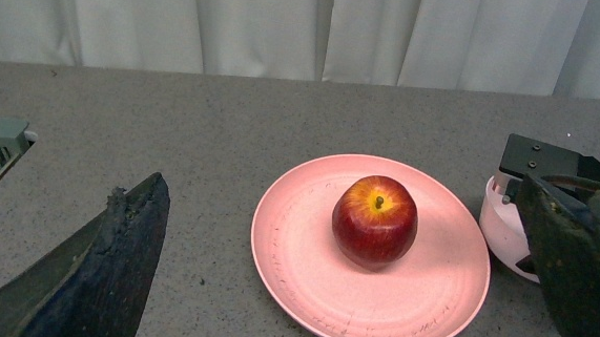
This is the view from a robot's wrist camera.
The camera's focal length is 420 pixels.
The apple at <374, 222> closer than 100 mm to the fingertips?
No.
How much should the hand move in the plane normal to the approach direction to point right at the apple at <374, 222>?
Right by 55 mm and down by 200 mm.
